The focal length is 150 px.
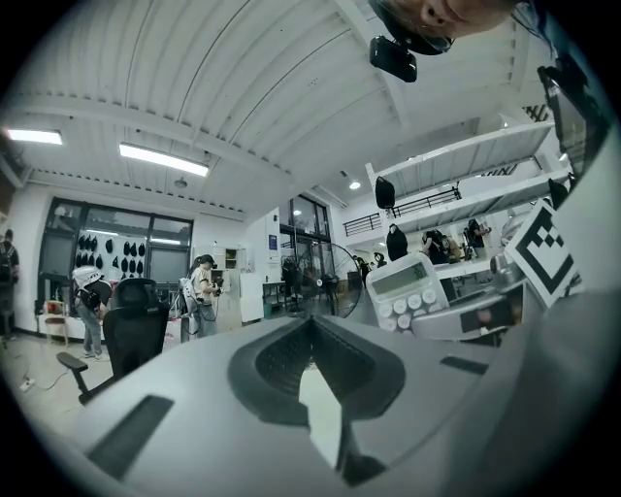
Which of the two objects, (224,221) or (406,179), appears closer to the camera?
(406,179)

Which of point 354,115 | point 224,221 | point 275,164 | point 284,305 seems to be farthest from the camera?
point 284,305

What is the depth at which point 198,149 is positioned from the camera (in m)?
1.509

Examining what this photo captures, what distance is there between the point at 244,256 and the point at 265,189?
56.79 inches

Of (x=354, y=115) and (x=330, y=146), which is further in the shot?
(x=330, y=146)

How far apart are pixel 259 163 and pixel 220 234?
2.025 metres

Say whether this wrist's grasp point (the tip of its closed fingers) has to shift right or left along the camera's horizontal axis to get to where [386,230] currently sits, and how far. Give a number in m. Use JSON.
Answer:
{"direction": "right", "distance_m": 0.539}

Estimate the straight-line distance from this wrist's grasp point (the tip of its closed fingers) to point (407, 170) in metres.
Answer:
1.371

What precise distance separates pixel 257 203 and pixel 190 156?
5.691 ft

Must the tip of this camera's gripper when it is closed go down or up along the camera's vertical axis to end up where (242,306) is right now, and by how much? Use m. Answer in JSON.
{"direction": "down", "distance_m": 1.175}

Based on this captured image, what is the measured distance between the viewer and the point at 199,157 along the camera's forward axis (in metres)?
1.644

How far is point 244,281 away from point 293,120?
291.2cm

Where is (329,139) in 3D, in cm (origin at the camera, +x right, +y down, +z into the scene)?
(26.7, -148.5, 175.5)

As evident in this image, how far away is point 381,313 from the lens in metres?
0.171

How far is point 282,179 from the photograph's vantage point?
226.9cm

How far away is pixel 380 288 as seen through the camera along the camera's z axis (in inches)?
7.20

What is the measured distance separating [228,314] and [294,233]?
12.030 feet

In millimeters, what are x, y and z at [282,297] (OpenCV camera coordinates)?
(-773, 1460, 3955)

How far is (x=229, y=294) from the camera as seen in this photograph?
8.451 feet

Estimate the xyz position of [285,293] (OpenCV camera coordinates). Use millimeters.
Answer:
(-683, 1335, 3935)

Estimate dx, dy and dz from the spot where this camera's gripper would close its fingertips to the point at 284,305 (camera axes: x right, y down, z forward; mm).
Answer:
(-710, 1590, 3726)

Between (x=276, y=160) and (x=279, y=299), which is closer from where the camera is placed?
(x=276, y=160)

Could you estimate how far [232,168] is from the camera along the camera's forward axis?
6.678 ft

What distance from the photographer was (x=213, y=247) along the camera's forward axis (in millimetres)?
2561

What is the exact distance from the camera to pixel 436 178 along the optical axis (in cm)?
108.2

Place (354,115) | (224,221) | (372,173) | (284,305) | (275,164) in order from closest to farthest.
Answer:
(372,173)
(354,115)
(275,164)
(224,221)
(284,305)

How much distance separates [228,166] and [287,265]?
3.063 meters
